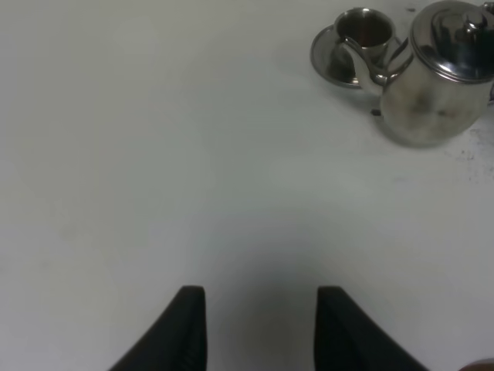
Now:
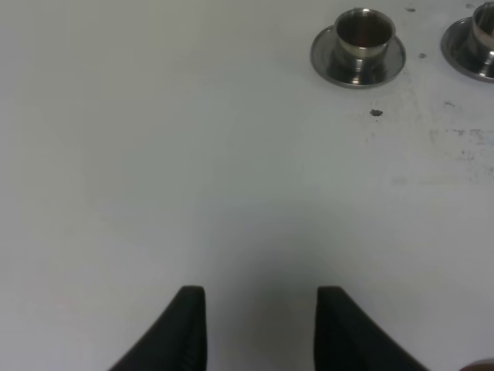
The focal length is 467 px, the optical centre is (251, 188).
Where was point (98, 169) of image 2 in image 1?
[98, 170]
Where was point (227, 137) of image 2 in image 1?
[227, 137]
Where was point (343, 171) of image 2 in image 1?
[343, 172]
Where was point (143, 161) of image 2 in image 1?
[143, 162]
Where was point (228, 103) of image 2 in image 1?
[228, 103]
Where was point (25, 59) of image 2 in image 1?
[25, 60]
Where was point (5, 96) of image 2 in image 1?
[5, 97]
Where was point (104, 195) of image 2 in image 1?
[105, 197]
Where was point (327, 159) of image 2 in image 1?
[327, 159]
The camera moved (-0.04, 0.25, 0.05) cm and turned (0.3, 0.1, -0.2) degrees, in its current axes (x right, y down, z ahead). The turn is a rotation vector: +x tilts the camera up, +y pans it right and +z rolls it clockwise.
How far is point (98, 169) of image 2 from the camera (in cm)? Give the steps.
Same point in image 1: (98, 170)
Lens distortion: small
Without the rotation = (98, 170) rotated by (-0.3, -0.1, 0.2) degrees = (97, 172)
Parallax in y = 172 - 169 = 3 px, too small to triangulate
Estimated depth ≈ 44.4 cm
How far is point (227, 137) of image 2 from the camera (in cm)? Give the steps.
Same point in image 1: (227, 137)
Lens distortion: small
Without the rotation = (227, 137) rotated by (-0.3, -0.1, 0.2) degrees = (226, 139)
Parallax in y = 139 - 137 = 2 px, too small to triangulate
Estimated depth ≈ 46.4 cm
